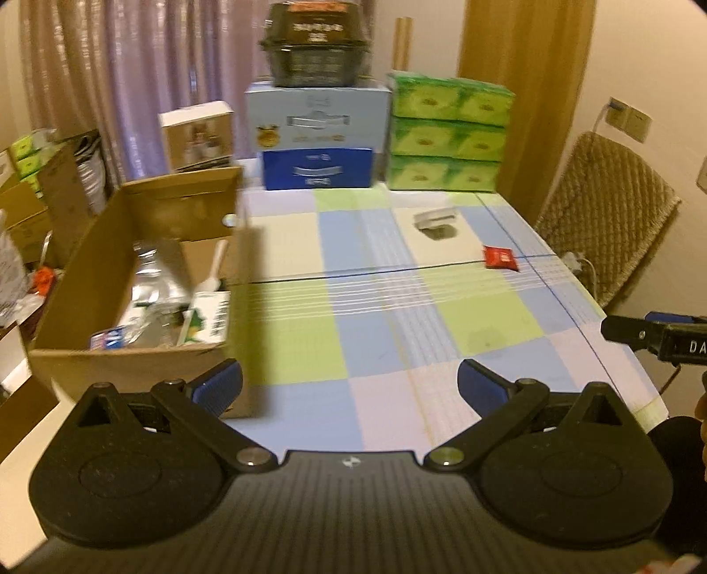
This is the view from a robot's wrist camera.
- What's the depth to the dark container seen at <313, 47>?
1) 74.6 cm
2) 46.9 cm
3) 29.4 cm
4) 18.5 cm
- 2)
- which one closer to camera, the point at <304, 198> or the checked tablecloth seen at <389, 318>?
1) the checked tablecloth seen at <389, 318>
2) the point at <304, 198>
- 1)
- Is the point at <504, 368> farther from the camera than the point at <160, 325>, or is it the other way around?
1) the point at <504, 368>
2) the point at <160, 325>
- 1)
- How far is the point at <419, 79> from me, looking through this camera?
1) 53.1 cm
2) 96.4 cm
- 1)
